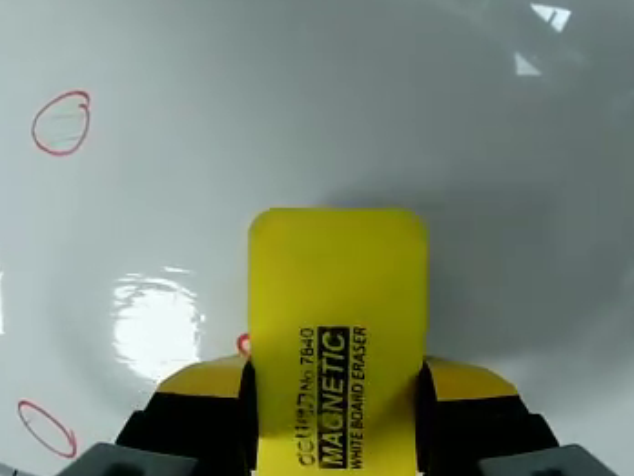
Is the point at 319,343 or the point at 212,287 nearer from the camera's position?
the point at 319,343

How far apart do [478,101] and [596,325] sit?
0.107 metres

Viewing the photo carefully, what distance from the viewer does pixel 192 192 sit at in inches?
5.70

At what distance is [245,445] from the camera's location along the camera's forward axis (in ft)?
0.252

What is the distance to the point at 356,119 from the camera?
13.9 centimetres

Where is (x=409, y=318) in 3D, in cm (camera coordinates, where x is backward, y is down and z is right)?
(-9.0, 2.0, 2.2)

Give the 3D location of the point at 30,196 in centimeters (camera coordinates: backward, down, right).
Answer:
(-15.4, -1.6, -14.6)

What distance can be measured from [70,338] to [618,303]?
0.245 metres

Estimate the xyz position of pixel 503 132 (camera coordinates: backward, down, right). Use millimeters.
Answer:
(-133, -40, 73)

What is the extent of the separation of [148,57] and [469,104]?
0.463 ft

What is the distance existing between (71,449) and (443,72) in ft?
0.834

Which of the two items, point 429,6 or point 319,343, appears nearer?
point 319,343

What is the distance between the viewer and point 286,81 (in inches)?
5.59

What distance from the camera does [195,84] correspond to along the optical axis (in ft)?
0.479

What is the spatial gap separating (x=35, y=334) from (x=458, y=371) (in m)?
0.189

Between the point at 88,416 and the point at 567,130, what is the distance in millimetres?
252

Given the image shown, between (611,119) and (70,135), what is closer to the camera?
(611,119)

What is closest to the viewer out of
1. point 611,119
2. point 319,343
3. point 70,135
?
point 319,343

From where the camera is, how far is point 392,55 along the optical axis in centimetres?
13.8

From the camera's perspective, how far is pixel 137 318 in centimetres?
14.6

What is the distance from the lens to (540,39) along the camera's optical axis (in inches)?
5.15

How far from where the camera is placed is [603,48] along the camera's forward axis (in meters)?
0.127

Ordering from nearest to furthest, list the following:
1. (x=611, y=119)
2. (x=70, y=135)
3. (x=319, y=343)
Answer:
(x=319, y=343) < (x=611, y=119) < (x=70, y=135)
